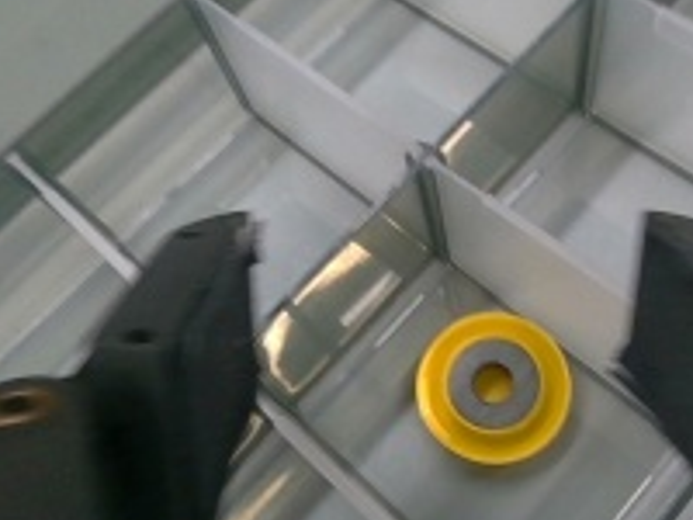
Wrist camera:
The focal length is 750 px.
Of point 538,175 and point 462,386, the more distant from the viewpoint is point 538,175.
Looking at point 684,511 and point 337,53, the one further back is point 337,53.
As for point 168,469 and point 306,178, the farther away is point 306,178.
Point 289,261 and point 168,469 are 102 mm apart.
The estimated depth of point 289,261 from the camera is 171 mm.
